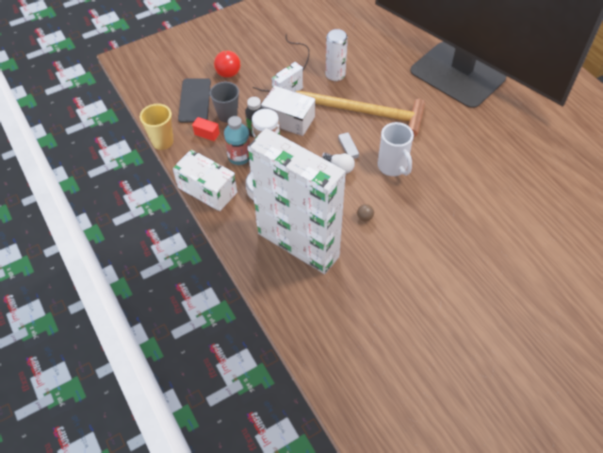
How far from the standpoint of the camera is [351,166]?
1551 mm

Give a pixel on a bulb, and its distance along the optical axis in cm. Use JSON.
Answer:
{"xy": [340, 160], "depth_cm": 154.6}

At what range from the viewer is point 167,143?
161.4 centimetres

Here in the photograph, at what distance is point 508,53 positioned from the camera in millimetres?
1599

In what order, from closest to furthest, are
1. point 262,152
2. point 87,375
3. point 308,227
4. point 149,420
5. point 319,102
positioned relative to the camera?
point 149,420 < point 262,152 < point 308,227 < point 319,102 < point 87,375

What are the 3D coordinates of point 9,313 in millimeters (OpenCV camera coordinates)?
(-1034, 309, 2311)

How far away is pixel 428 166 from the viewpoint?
158.9 centimetres

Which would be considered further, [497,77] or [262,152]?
[497,77]

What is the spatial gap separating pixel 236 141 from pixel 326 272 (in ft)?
1.240

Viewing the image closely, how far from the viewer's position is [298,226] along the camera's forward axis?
133.9cm

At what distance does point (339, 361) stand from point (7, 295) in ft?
5.071

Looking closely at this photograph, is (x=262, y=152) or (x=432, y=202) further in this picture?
(x=432, y=202)

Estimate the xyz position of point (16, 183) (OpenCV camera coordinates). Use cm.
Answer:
(-115.5, -17.4, 264.3)

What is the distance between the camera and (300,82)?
5.643ft

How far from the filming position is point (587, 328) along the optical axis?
4.402 feet

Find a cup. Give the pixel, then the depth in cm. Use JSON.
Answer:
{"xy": [225, 95], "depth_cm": 167.2}

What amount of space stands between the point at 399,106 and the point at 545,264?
56.0cm

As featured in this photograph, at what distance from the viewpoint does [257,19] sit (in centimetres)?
190.9

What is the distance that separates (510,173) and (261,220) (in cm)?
62.1
